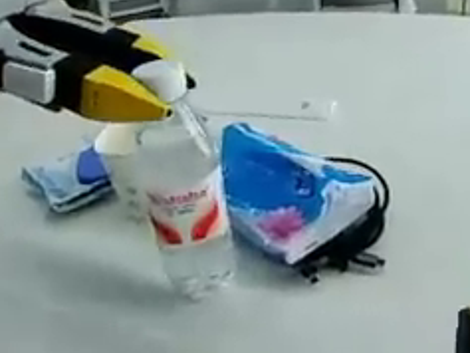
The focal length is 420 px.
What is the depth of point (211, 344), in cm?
27.4
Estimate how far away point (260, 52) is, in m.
0.85
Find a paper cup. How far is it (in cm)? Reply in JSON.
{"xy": [116, 145], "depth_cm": 41.3}
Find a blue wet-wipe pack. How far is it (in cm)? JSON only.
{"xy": [290, 201], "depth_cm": 32.6}
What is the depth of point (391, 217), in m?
0.36
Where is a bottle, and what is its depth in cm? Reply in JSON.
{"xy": [177, 155], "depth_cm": 25.1}
